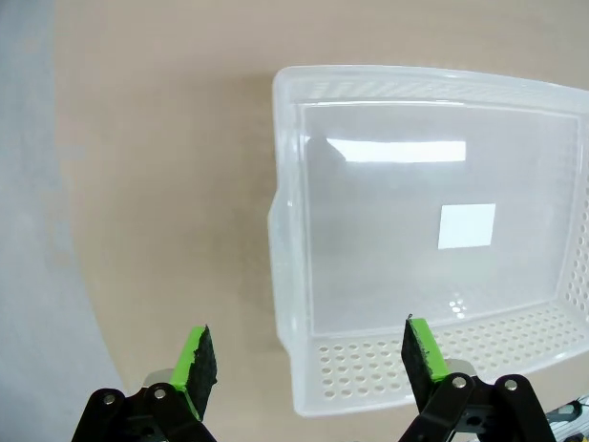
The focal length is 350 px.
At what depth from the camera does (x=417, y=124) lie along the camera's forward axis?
23.0 cm

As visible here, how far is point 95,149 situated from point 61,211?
64mm

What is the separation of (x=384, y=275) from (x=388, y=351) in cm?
6.3

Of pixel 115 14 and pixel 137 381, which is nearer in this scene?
pixel 115 14

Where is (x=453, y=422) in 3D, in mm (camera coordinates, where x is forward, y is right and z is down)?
(72, 41, 52)

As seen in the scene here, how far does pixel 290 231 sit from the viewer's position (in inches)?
6.94

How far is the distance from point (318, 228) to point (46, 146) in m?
0.231

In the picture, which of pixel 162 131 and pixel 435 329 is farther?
pixel 435 329

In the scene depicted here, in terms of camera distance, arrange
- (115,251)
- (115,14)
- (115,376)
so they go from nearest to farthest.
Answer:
(115,14), (115,251), (115,376)

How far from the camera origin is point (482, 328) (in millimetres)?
268

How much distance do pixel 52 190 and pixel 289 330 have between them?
8.72 inches

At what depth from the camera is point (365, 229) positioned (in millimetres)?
252

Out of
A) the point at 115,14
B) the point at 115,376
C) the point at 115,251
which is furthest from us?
the point at 115,376

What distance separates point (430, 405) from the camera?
80mm

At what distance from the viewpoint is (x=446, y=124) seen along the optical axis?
230 millimetres

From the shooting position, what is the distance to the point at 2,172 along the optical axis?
9.18 inches

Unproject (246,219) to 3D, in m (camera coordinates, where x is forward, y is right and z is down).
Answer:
(0.248, -0.034, -0.001)

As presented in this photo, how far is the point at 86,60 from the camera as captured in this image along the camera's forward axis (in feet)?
0.686

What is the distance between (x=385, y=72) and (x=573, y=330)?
291 millimetres

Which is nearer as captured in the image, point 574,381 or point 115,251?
point 115,251

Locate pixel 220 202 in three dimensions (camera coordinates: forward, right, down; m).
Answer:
(0.244, -0.053, -0.013)

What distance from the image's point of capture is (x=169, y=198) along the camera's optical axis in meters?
0.242

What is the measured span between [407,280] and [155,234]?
0.201 m
